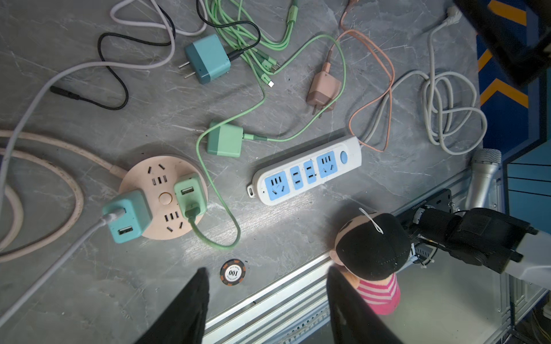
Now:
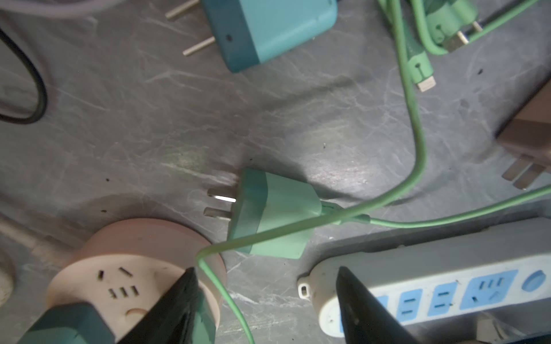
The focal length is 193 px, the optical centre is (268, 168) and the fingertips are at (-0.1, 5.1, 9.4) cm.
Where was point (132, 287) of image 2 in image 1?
[164, 176]
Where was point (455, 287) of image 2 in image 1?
[312, 163]
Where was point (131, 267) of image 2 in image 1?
[164, 163]
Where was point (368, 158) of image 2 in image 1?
[261, 115]
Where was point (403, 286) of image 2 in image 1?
[289, 165]
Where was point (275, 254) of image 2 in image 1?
[228, 152]
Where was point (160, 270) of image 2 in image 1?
[177, 163]
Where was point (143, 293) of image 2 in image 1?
[169, 179]
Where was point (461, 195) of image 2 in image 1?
[305, 128]
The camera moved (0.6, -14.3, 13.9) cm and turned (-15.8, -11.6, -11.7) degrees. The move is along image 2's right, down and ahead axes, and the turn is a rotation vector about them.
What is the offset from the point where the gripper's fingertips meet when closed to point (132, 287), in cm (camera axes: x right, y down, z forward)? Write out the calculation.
Same point in image 1: (164, 176)
Lens distortion: small
With the camera's turn undone = (164, 176) rotated by (15.8, 11.6, 11.7) degrees = (213, 107)
Shift in y = 107 - 287 = -180 px
Pixels from centre = 107 - 168 = -61 px
Depth = (focal length * move down - pixels from centre * move ahead) / shift = (193 * (-14.3) - (-61) * 13.9) / (-180) = (-2759.9 - (-847.9)) / (-180) = -1912 / (-180) = 10.6 cm
Right of the camera ~ -7.5 cm
Down from the camera ~ 6.2 cm
Offset = (right, down, depth) - fingertips = (-7.5, 6.2, 10.6) - (-0.1, 5.1, 9.4) = (-7.4, 1.1, 1.2) cm
Would the fingertips close on that exact spot? no
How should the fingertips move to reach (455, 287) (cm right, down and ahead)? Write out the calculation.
Same point in image 1: (312, 163)
Lens distortion: small
With the camera's turn undone = (312, 163) rotated by (15.8, 11.6, 11.7) degrees = (364, 120)
Shift in y = 120 - 287 = -167 px
Pixels from centre = 120 - 168 = -48 px
Depth = (focal length * move down - pixels from centre * move ahead) / shift = (193 * (-14.3) - (-48) * 13.9) / (-167) = (-2759.9 - (-667.2)) / (-167) = -2092.7 / (-167) = 12.5 cm
Right of the camera ~ 12.1 cm
Down from the camera ~ 7.2 cm
Offset = (right, down, depth) - fingertips = (12.1, 7.2, 12.5) - (-0.1, 5.1, 9.4) = (12.2, 2.1, 3.1) cm
Would the fingertips close on that exact spot? no
